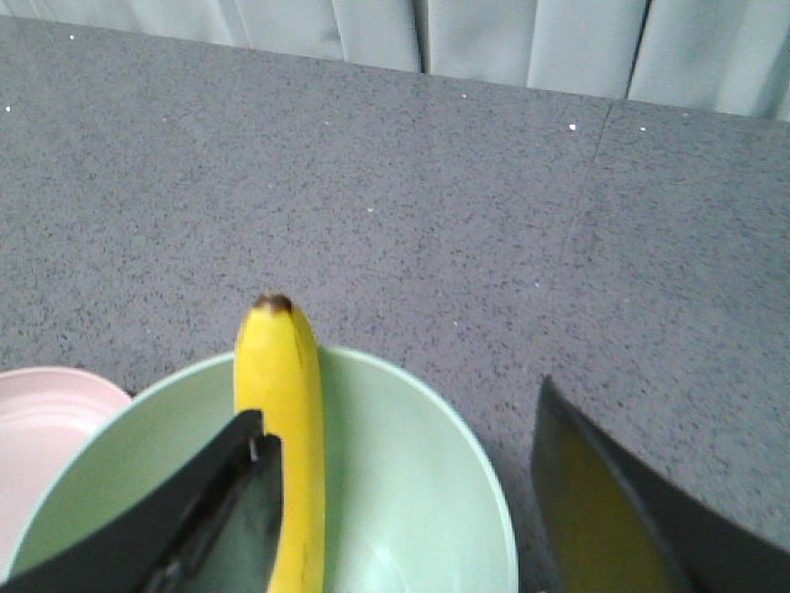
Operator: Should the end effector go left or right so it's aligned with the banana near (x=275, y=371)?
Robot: The banana near (x=275, y=371)? left.
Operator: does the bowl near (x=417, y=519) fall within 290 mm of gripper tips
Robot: Yes.
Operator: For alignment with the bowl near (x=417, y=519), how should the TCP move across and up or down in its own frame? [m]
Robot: It's 0.009 m to the right and 0.148 m down in the gripper's frame.
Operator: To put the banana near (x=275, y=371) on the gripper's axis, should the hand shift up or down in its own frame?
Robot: Shift down.
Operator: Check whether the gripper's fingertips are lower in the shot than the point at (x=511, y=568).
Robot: No.
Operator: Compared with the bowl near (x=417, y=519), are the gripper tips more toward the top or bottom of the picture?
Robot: The gripper tips are closer to the top edge than the bowl near (x=417, y=519).
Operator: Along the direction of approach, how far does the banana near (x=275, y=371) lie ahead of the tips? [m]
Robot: About 0.131 m.
